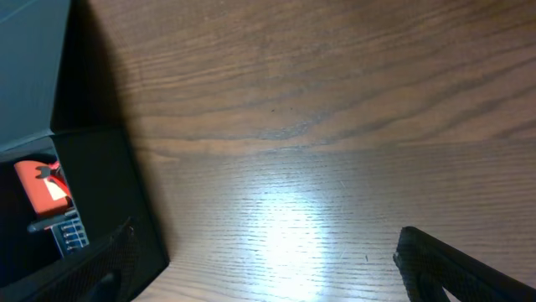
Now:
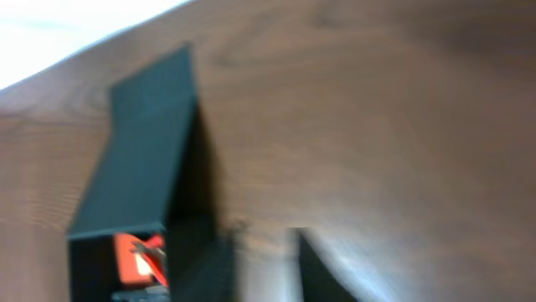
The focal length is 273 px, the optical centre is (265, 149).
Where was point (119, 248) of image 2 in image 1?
[24, 177]
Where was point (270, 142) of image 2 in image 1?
[173, 30]
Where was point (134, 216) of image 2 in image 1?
[18, 128]
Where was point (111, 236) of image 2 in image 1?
[13, 166]
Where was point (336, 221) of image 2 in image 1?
[250, 109]
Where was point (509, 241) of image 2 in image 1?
[403, 101]
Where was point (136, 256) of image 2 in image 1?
[45, 181]
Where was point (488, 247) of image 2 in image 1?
[386, 111]
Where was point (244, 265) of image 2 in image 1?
[165, 170]
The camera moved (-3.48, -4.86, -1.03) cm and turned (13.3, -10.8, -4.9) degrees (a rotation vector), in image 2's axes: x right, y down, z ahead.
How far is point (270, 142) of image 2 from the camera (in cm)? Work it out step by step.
Match in image 1: (173, 30)
Lens distortion: small
Corrected for the turn = (173, 30) rotated by (-13.3, 10.8, 4.9) degrees = (239, 98)
Shift in y = 98 − 142 = -44 px
Pixels from centre = 98 − 149 = -51 px
Depth = (focal length × move down − pixels from centre × move ahead) ÷ shift = (273 × (-4.86) − (-51) × (-1.03)) ÷ (-44) = (-1326.78 − 52.53) ÷ (-44) = -1379.31 ÷ (-44) = 31.3 cm
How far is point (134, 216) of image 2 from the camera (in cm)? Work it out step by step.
Match in image 1: (18, 128)
Lens distortion: small
Corrected for the turn = (18, 128) rotated by (-13.3, 10.8, 4.9) degrees = (98, 174)
Shift in y = 174 − 216 = -42 px
Pixels from centre = 174 − 149 = 25 px
Depth = (focal length × move down − pixels from centre × move ahead) ÷ shift = (273 × (-4.86) − 25 × (-1.03)) ÷ (-42) = (-1326.78 − (-25.75)) ÷ (-42) = -1301.03 ÷ (-42) = 31.0 cm
